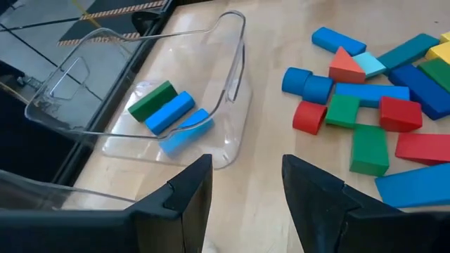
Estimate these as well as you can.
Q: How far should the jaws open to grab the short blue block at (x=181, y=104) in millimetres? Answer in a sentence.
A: The physical width of the short blue block at (x=181, y=104) comes out to 27 millimeters.
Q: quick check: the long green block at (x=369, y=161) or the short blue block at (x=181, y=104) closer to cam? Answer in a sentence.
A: Measured from the camera, the closer of the long green block at (x=369, y=161) and the short blue block at (x=181, y=104) is the long green block.
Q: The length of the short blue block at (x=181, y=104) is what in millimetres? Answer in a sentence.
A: The longest visible dimension of the short blue block at (x=181, y=104) is 72 millimeters.
